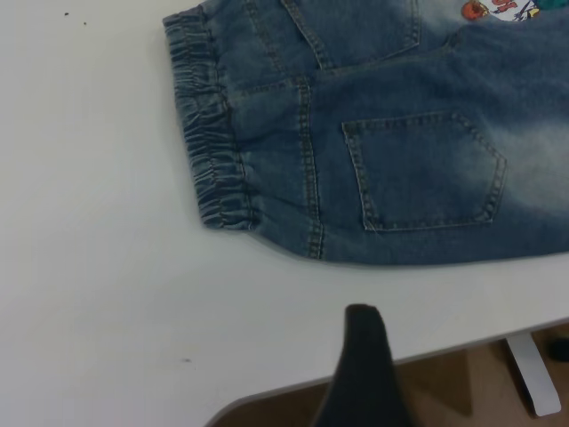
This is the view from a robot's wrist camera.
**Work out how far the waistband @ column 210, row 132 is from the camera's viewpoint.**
435 mm

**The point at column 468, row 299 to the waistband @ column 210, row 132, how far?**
235 mm

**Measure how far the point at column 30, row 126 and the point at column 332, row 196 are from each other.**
252 mm

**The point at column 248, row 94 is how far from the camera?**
453 mm

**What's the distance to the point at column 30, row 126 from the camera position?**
448 mm

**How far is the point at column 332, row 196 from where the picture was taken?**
422 mm

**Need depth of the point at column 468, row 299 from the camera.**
404 mm

